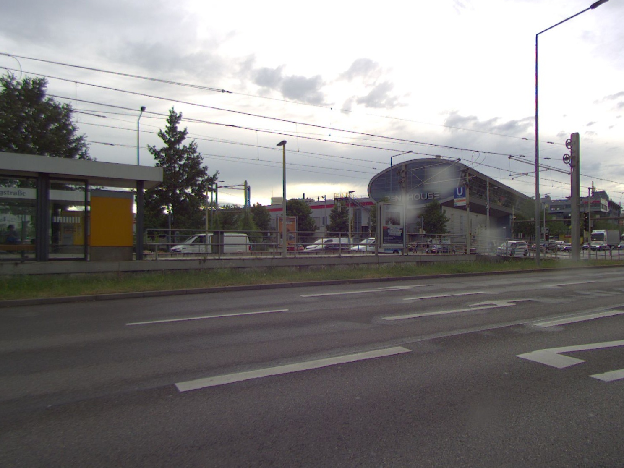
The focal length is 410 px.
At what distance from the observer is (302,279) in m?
12.2

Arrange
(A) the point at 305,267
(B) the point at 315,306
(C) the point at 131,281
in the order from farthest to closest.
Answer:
(A) the point at 305,267 > (C) the point at 131,281 > (B) the point at 315,306

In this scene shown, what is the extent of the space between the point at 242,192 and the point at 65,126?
2099 cm

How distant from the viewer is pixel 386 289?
35.3 feet

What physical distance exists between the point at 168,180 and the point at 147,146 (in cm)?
344

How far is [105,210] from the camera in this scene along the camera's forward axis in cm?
1205

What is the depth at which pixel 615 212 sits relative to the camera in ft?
214

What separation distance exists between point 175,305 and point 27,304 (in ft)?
9.89

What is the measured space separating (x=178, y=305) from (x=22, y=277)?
438cm

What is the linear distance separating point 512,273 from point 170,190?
28460mm

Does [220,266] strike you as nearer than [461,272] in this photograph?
Yes

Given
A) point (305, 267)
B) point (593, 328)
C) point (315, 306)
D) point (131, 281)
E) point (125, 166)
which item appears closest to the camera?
point (593, 328)

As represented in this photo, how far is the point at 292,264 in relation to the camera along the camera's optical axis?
14871 mm

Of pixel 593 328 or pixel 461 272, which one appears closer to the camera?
pixel 593 328

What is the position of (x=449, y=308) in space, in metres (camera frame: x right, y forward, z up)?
(2.77, 8.19, -1.45)

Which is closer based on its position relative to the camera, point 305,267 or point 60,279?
point 60,279

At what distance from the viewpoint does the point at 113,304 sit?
847 centimetres

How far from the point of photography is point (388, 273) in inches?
550

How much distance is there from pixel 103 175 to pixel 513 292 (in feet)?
38.6

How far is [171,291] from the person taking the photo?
10.3 m

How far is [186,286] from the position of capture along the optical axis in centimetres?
1054

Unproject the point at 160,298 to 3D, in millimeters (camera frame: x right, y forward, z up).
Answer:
(-3327, 9251, -1372)

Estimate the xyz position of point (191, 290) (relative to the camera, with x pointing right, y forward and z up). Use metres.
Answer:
(-2.99, 10.41, -1.36)
